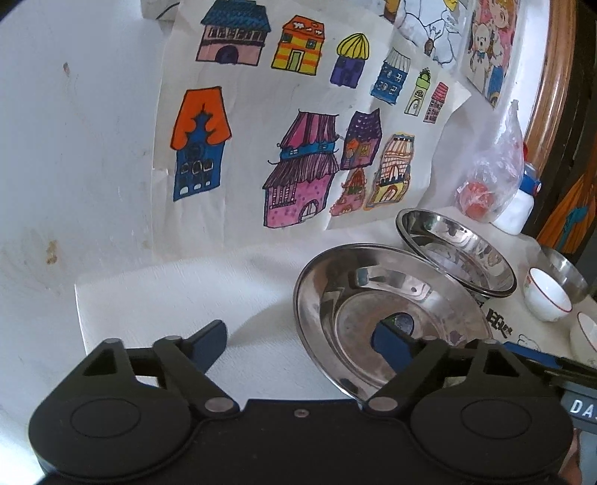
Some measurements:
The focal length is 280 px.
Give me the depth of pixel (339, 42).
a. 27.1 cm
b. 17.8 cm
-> b.
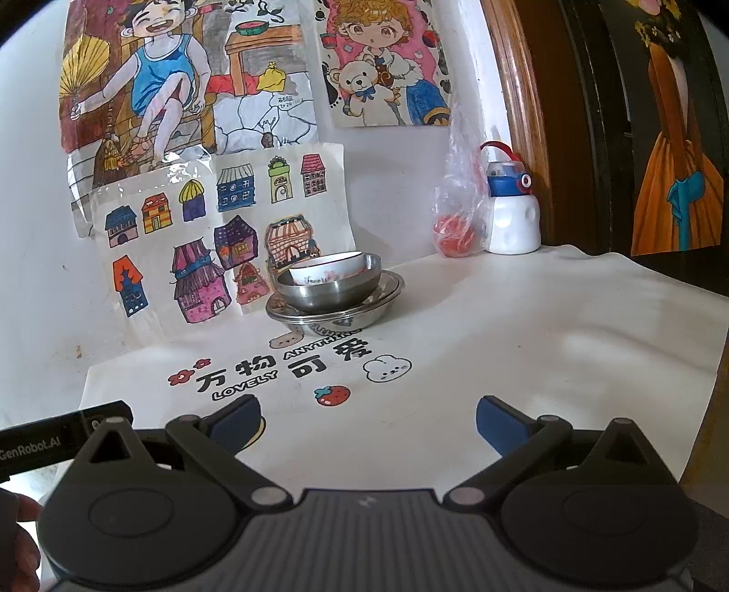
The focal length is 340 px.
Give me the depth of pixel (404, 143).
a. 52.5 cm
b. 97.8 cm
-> a.
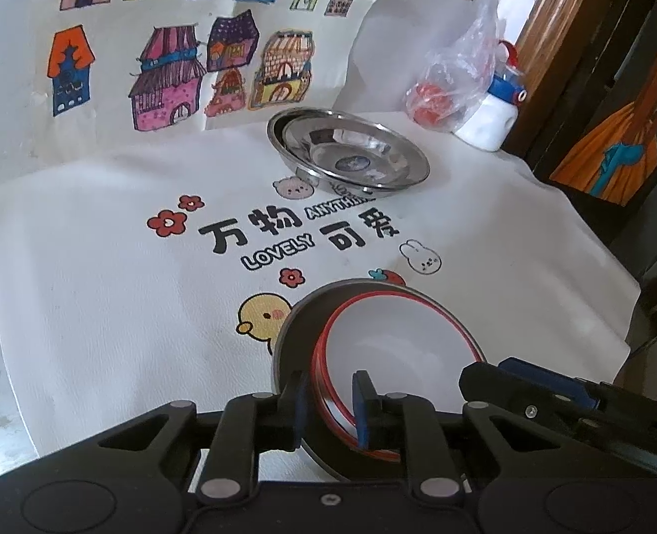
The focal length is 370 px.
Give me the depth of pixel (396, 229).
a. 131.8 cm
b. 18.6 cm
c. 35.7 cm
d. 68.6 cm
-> c.
